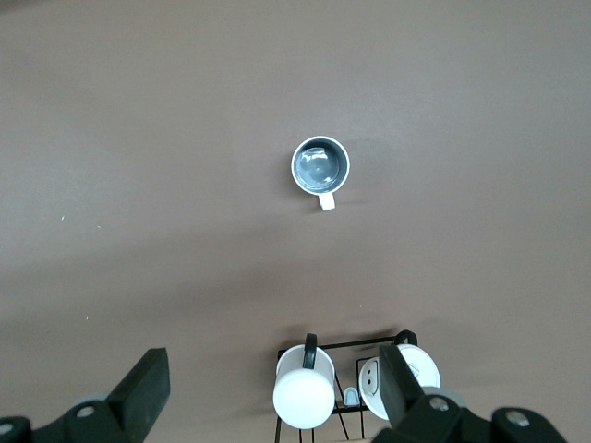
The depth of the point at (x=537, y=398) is 648mm.
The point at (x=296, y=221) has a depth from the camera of 611mm.
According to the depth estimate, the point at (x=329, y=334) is 641mm from the camera.
